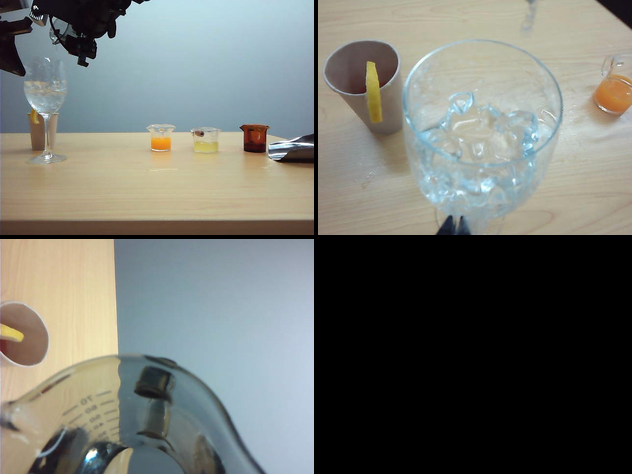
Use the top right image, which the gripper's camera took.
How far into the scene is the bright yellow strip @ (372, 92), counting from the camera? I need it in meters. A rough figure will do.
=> 0.20 m
